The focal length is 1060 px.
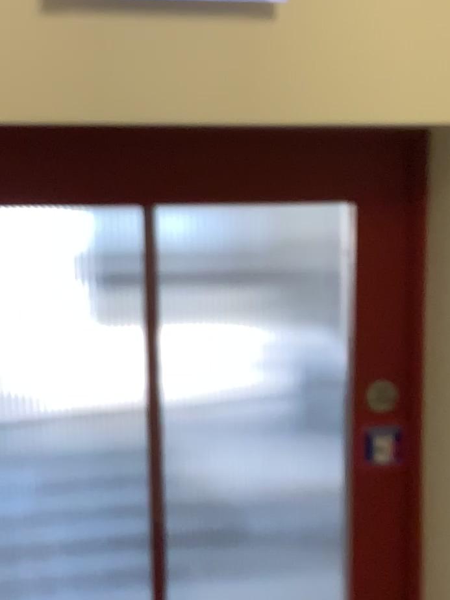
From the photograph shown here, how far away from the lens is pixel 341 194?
1939mm

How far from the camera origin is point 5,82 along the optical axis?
58.8 inches

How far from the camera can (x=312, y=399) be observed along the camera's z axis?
131 inches

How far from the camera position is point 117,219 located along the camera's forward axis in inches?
75.4

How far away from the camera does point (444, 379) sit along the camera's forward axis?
74.5 inches

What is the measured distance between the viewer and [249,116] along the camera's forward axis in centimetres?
155

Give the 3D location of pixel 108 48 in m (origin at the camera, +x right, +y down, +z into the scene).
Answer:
(-0.16, -0.35, 1.51)

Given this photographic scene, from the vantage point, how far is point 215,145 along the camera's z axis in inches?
74.7

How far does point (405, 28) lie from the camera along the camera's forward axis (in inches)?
61.7

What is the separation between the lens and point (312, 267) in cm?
340
